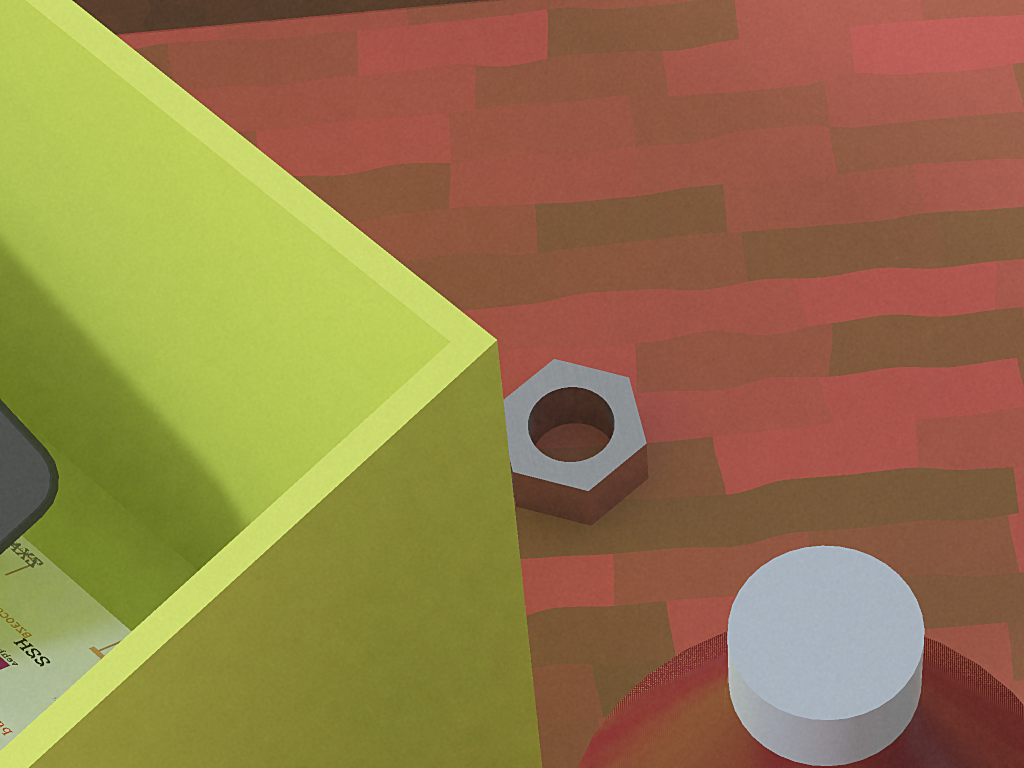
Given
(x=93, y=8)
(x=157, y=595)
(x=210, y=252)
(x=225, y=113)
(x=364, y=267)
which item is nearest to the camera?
(x=364, y=267)

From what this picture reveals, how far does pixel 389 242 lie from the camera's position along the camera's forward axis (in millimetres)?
1082

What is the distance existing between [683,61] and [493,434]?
0.953ft

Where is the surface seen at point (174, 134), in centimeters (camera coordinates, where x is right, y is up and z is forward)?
(-6.5, 4.8, 84.2)

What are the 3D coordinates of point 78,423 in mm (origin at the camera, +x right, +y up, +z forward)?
(-101, -9, 1025)

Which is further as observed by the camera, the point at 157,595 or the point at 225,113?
the point at 225,113

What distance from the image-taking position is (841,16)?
3.641 ft

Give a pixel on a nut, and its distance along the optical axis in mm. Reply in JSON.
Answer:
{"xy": [591, 476], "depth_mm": 1026}

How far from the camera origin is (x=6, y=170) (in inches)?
36.81

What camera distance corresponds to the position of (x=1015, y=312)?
1.062 meters

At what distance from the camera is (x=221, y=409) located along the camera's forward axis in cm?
93.7

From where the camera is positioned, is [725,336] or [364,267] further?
[725,336]

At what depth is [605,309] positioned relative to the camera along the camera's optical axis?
3.507 feet

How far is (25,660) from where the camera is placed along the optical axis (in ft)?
3.098

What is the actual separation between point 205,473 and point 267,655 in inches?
6.52

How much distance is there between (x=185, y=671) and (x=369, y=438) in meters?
0.054

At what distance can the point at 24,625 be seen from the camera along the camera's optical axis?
954 millimetres

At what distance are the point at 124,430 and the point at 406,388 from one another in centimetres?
20.9
